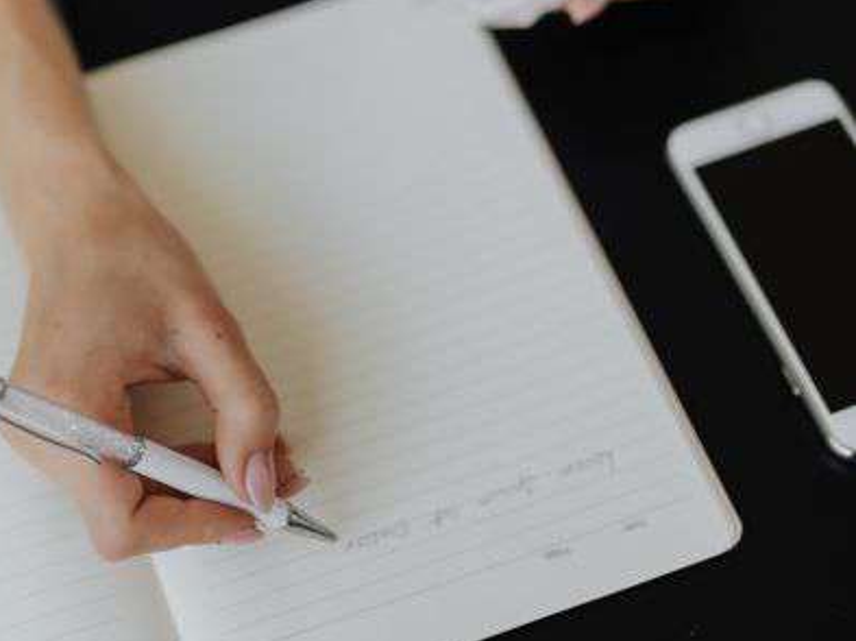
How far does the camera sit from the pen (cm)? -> 71.0 centimetres
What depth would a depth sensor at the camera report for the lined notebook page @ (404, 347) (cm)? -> 77.8 centimetres
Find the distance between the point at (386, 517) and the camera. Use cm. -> 74.5 centimetres
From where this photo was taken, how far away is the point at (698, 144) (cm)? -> 81.0 centimetres
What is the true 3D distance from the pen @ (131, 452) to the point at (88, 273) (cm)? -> 7.7 centimetres
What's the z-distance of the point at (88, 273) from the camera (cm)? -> 76.4 centimetres
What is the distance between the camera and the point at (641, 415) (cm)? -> 76.2 centimetres
